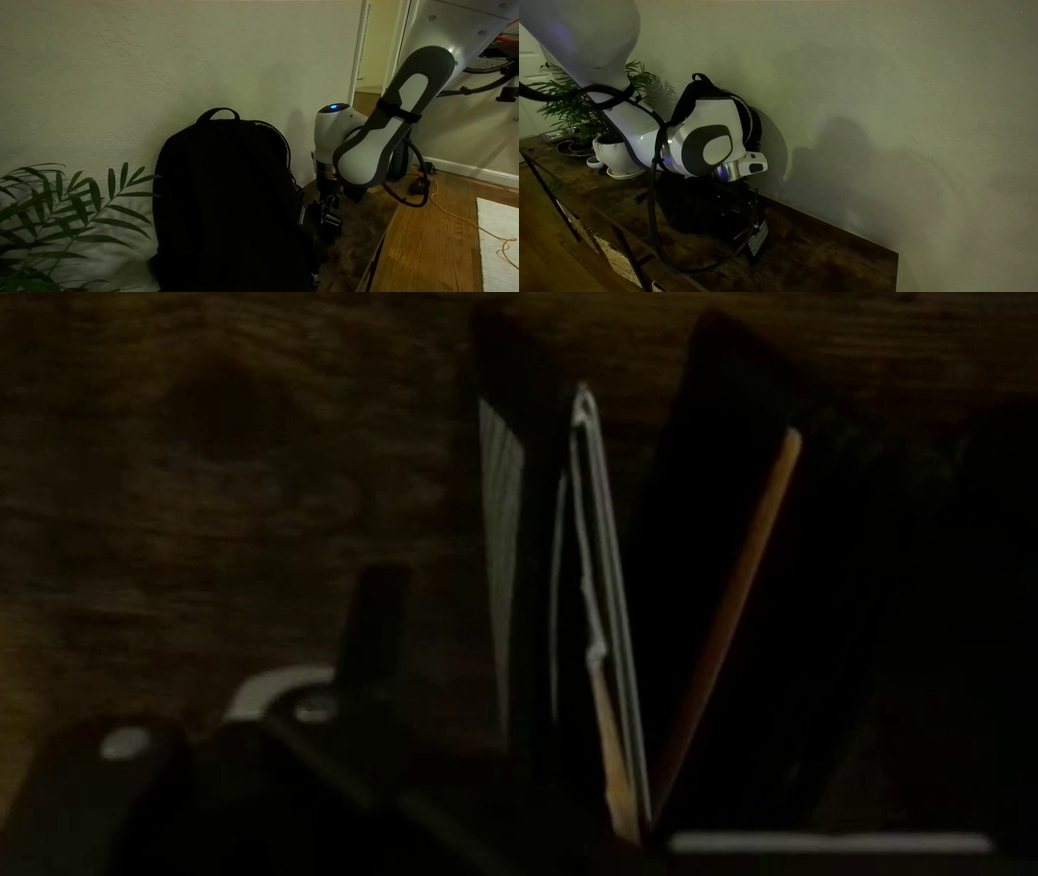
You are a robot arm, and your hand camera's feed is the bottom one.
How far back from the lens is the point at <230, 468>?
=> I'd say 26.0 centimetres.
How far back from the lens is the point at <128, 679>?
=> I'd say 28.8 centimetres.
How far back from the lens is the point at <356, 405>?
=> I'd say 24.9 centimetres.
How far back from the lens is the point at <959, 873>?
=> I'd say 9.4 centimetres.
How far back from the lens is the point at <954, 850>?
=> I'd say 9.7 centimetres.
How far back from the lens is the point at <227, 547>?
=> I'd say 26.9 centimetres.
